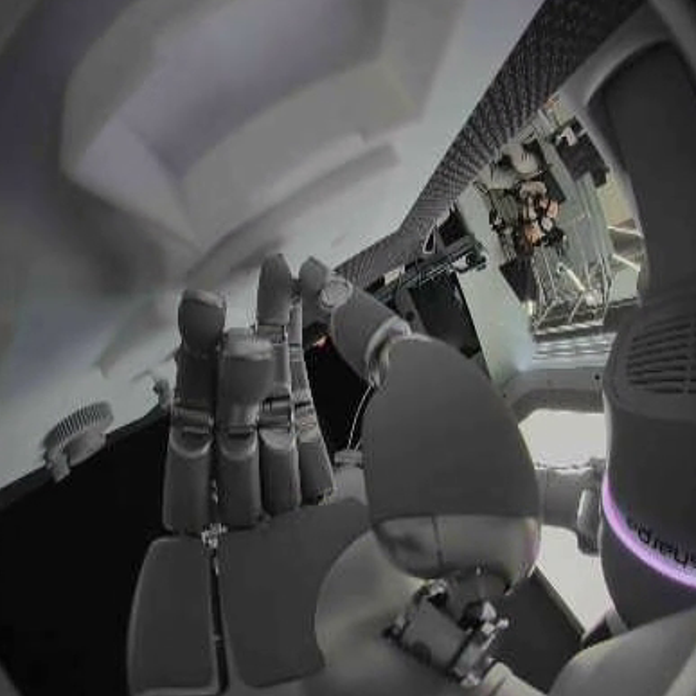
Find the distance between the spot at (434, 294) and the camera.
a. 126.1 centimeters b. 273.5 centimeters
a.
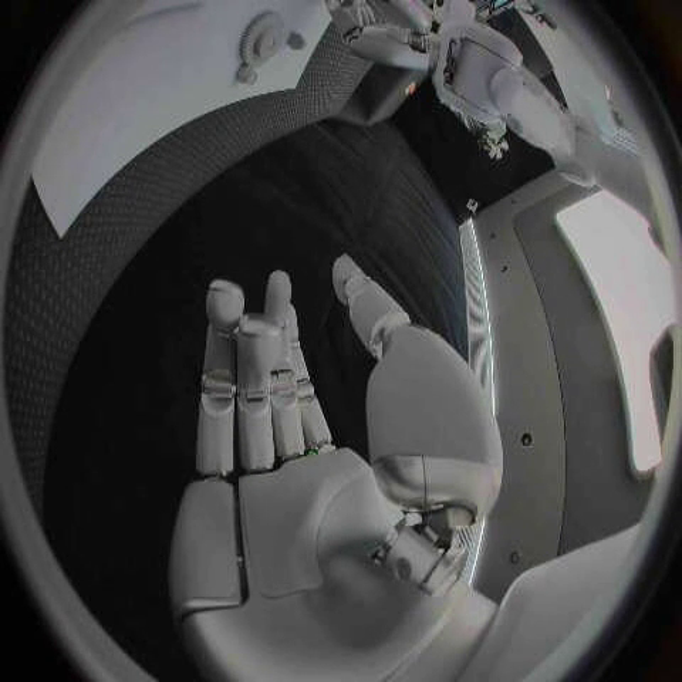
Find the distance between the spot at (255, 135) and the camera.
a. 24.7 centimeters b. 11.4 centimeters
a.
